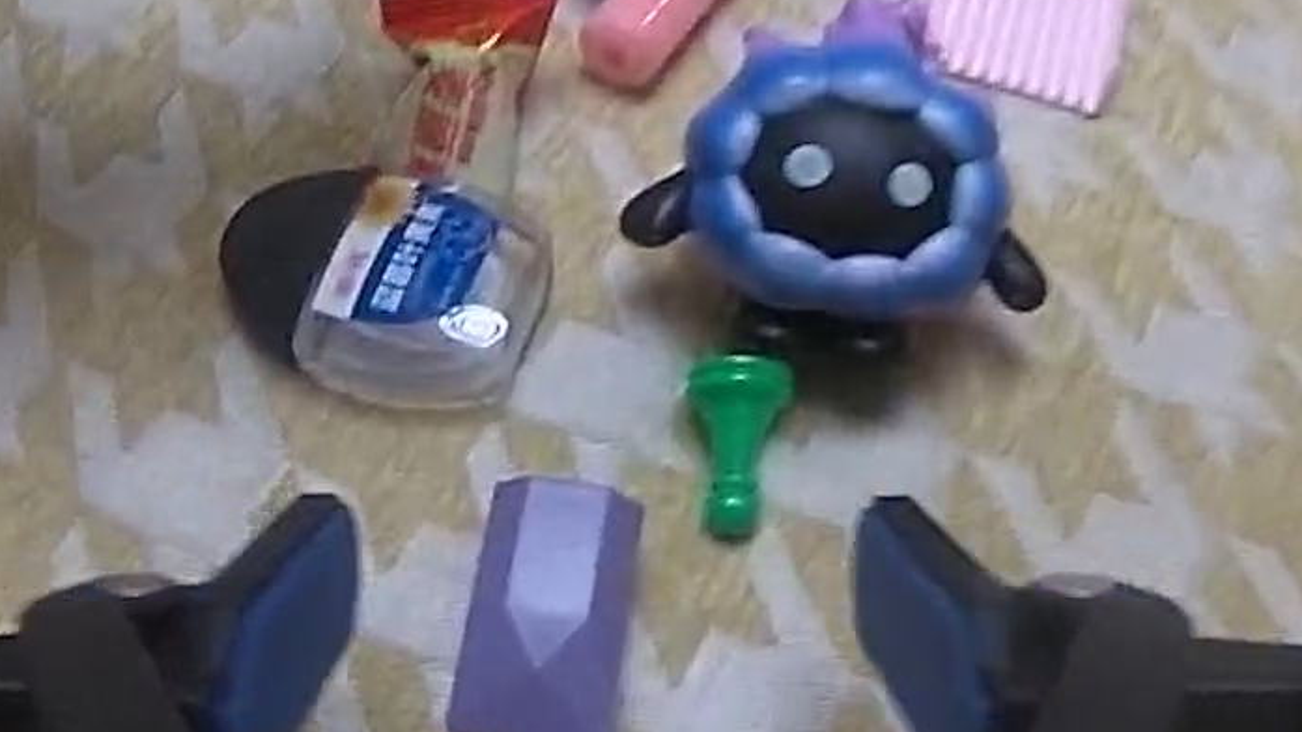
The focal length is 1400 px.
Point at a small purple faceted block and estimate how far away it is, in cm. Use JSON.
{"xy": [537, 686], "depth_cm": 17.2}
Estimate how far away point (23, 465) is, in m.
0.205
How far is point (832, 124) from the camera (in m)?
0.199
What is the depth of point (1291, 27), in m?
0.288
